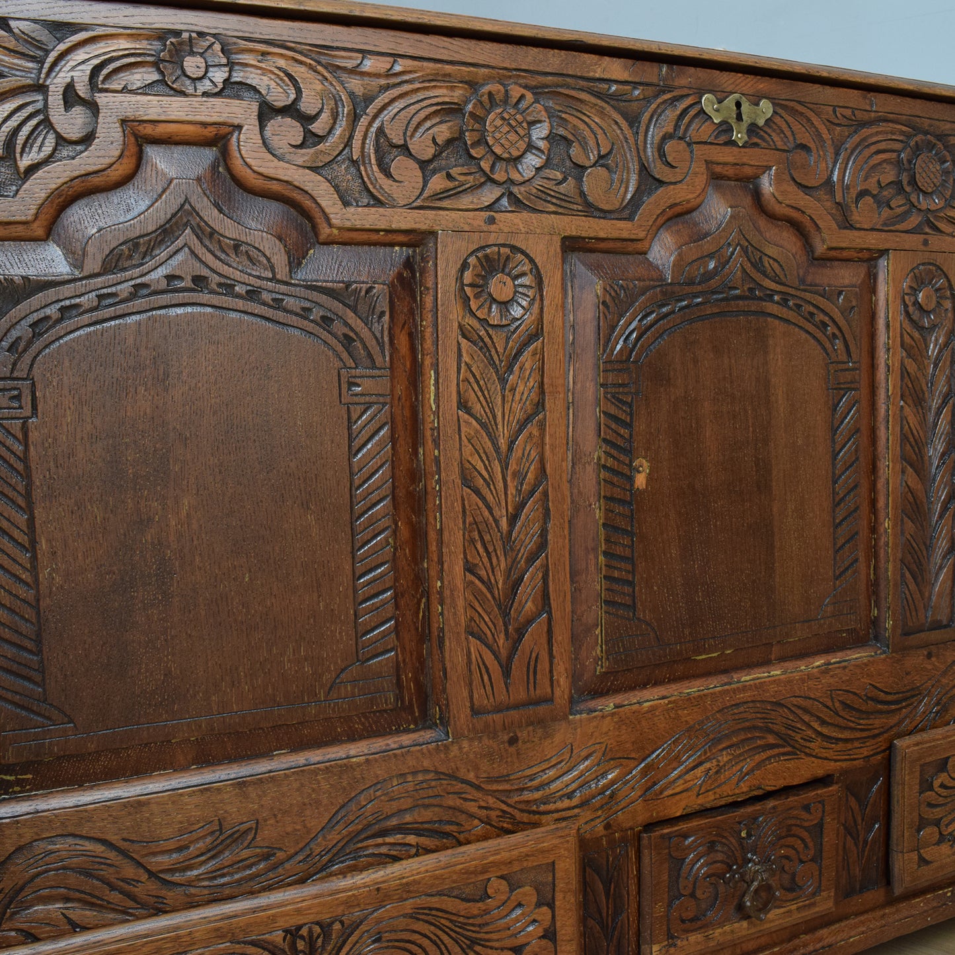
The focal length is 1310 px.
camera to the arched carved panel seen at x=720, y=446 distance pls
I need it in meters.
1.120 meters
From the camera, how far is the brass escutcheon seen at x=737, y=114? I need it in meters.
1.101 meters
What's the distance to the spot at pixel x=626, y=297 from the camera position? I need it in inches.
42.5 inches
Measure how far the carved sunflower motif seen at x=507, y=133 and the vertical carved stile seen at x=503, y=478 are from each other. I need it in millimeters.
271 millimeters
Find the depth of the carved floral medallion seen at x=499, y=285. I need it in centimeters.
103.2 centimeters
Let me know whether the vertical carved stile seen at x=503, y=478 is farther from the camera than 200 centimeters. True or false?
false
